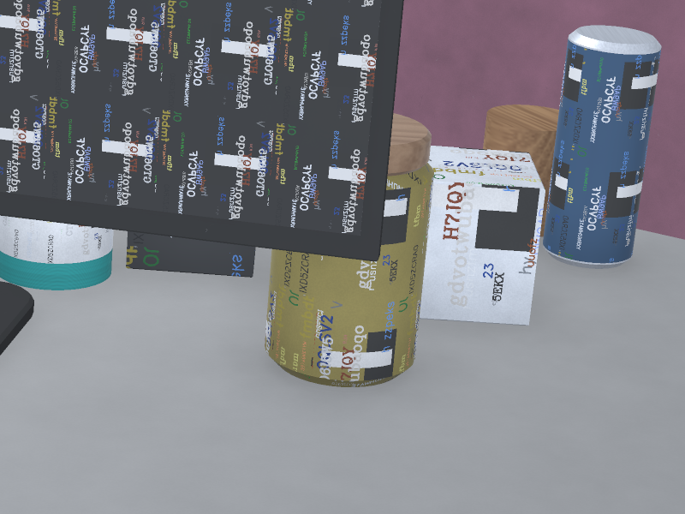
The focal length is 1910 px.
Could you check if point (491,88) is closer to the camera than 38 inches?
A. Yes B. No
B. No
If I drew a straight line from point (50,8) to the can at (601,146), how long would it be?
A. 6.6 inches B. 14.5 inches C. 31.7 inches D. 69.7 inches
B. 14.5 inches
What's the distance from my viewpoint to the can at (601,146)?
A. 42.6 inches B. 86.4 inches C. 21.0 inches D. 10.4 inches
A. 42.6 inches
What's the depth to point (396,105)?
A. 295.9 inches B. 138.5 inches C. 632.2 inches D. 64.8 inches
D. 64.8 inches
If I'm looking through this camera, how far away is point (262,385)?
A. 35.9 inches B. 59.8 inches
A. 35.9 inches
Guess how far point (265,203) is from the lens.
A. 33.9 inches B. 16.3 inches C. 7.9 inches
A. 33.9 inches
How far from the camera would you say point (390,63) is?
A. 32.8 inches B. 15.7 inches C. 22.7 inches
A. 32.8 inches
